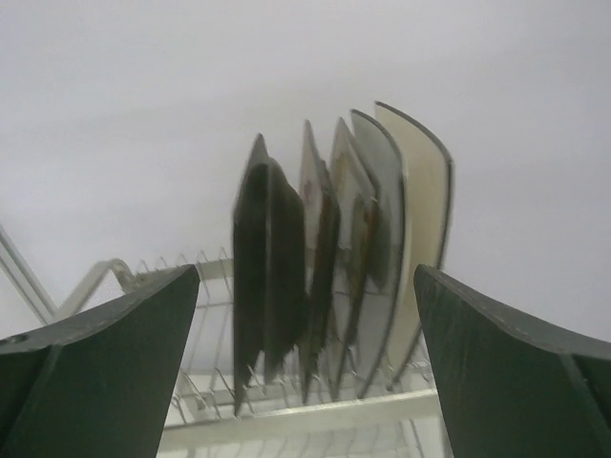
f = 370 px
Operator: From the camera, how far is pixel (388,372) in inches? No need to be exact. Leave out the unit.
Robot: 12
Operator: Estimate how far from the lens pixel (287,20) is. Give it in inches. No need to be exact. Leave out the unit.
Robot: 19
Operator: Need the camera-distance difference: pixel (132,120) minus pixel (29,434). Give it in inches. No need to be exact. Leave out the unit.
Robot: 20
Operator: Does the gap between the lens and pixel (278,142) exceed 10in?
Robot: yes
